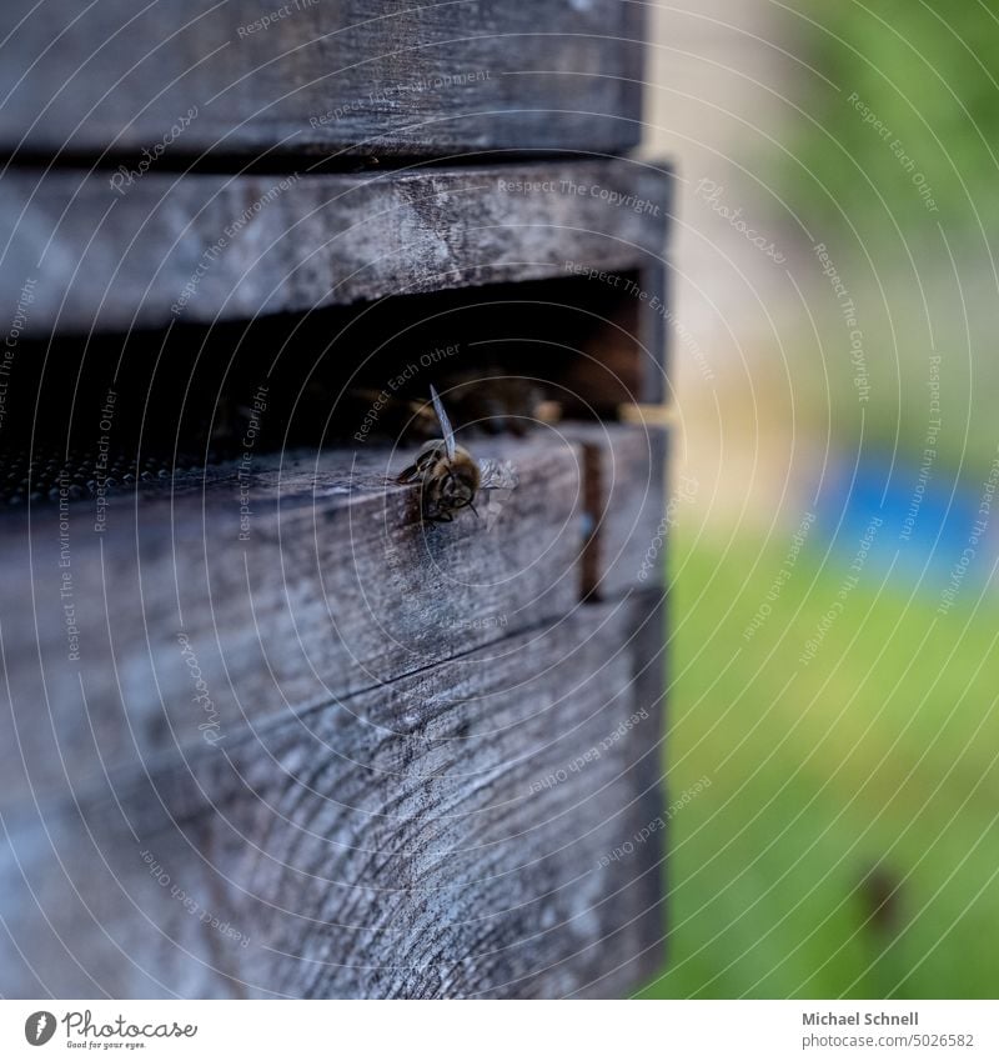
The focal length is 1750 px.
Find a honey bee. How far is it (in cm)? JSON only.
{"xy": [452, 473], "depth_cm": 17.7}
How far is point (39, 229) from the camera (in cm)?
15.0
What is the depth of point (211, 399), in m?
0.176
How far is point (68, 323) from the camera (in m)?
0.152
